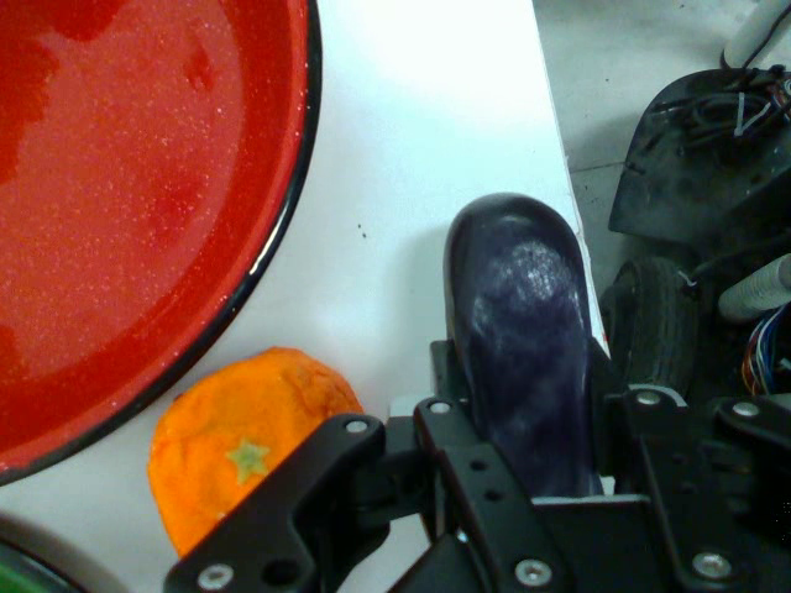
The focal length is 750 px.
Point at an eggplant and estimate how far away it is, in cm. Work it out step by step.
Location: (525, 346)
Endpoints: (456, 352), (588, 340)
Span in the image = sqrt((588 - 456)**2 + (352 - 340)**2) = 133 px
Actual span ~ 3.0 cm
Distance from the camera = focal length * actual span / span in the image = 750 * 3.0 / 133 = 16.9 cm
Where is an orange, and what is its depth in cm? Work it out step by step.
Location: (241, 452)
Endpoints: (154, 497), (319, 363)
Span in the image = sqrt((319 - 154)**2 + (497 - 363)**2) = 213 px
Actual span ~ 5.1 cm
Distance from the camera = focal length * actual span / span in the image = 750 * 5.1 / 213 = 18.0 cm
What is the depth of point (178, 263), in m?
0.235
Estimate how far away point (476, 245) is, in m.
0.178
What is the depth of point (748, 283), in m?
0.581
